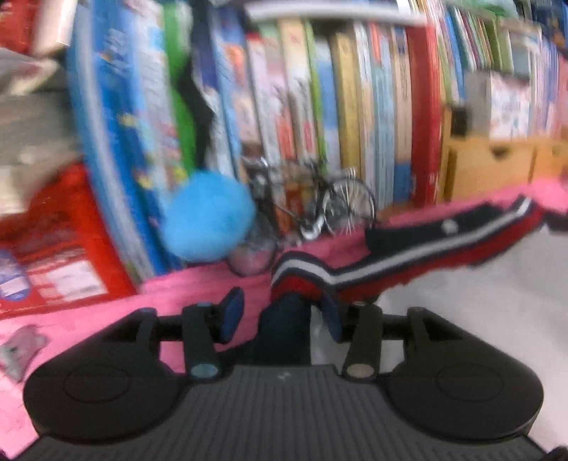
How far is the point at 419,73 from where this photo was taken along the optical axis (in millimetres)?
230

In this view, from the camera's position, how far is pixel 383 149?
28.9 cm

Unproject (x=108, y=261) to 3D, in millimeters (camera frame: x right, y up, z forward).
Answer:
(-163, -29, 207)

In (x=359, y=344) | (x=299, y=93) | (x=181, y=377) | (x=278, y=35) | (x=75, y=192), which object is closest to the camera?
(x=181, y=377)

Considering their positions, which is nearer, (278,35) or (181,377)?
(181,377)

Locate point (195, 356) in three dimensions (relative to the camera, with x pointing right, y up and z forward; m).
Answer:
(-0.024, -0.035, 0.064)

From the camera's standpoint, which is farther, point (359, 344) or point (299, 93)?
point (299, 93)

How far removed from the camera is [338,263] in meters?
0.231

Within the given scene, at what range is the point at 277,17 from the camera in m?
0.187

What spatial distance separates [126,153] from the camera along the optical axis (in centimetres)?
18.9

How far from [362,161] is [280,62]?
0.146m

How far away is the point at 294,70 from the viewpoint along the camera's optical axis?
224 millimetres

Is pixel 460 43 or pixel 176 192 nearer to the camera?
pixel 176 192

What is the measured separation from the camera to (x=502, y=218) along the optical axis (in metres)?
0.199

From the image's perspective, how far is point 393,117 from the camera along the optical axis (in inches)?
10.62

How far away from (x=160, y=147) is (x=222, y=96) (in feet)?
0.234

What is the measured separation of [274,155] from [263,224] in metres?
0.069

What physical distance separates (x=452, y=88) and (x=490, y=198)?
0.169m

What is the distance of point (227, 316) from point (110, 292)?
185 mm

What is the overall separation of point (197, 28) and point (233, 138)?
0.112 meters

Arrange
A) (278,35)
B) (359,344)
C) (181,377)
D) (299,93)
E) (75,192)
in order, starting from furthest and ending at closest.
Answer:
(299,93), (278,35), (75,192), (359,344), (181,377)

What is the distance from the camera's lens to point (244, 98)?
0.222 m

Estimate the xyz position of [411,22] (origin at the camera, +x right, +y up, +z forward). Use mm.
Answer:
(139, 227, 196)
